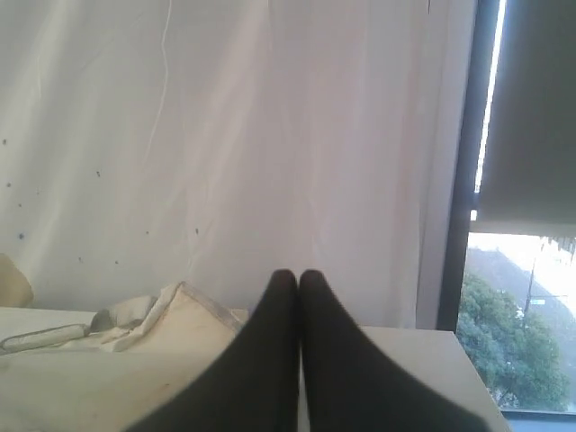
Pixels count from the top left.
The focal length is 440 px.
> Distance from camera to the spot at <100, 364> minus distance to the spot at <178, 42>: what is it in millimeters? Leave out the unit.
-198
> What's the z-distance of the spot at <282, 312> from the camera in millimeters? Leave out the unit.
93
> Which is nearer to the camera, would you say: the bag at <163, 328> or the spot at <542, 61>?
bag at <163, 328>
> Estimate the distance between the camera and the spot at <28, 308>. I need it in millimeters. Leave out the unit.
885
